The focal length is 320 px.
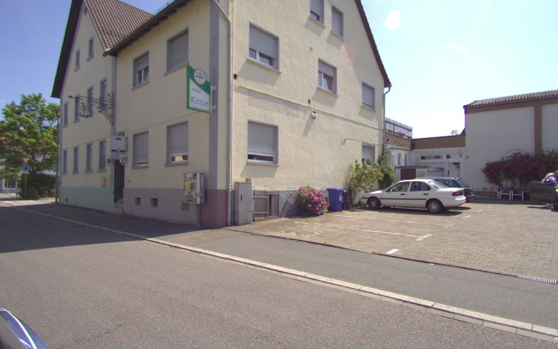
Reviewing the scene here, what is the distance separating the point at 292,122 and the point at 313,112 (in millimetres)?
1641

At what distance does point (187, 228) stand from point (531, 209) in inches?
587

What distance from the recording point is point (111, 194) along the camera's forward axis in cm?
1646

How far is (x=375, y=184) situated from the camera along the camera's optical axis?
15.7 metres

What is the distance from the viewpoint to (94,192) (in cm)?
1841

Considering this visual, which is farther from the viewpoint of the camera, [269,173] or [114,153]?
[114,153]

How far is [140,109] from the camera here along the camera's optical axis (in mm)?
14529

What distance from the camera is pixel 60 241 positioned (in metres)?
8.55

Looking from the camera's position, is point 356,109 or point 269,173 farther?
point 356,109

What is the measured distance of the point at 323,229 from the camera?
10045 millimetres

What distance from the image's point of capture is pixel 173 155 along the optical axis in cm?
1284

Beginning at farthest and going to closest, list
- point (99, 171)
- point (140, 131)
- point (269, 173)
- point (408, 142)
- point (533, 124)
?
1. point (408, 142)
2. point (533, 124)
3. point (99, 171)
4. point (140, 131)
5. point (269, 173)

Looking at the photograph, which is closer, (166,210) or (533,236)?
(533,236)

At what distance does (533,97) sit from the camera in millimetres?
19252

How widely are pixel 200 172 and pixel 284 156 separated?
350cm

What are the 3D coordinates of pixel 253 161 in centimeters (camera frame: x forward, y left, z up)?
(1189, 93, 47)

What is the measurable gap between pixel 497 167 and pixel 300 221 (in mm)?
15490

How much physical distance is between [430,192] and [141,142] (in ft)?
42.9

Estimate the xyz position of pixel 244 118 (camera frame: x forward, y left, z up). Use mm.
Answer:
(11366, 1222, 1944)

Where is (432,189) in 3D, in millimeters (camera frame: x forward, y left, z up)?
(13362, -6481, -603)

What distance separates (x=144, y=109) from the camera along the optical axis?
563 inches

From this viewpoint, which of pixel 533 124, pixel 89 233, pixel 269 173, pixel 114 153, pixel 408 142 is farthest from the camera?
pixel 408 142

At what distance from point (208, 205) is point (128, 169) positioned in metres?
6.83
